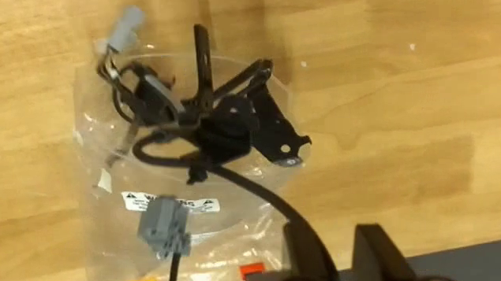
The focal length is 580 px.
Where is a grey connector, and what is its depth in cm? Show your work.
Pixel: (164, 234)
Edges: (138, 229), (185, 225)
Size in pixels = √((185 - 138)² + (229 - 225)²) = 47 px
Actual size ≈ 5.0 cm
Depth = focal length · actual size / size in pixels = 580 · 5.0 / 47 = 61.7 cm
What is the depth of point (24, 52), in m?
0.524
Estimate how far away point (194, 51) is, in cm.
53.5
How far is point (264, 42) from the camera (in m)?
0.535
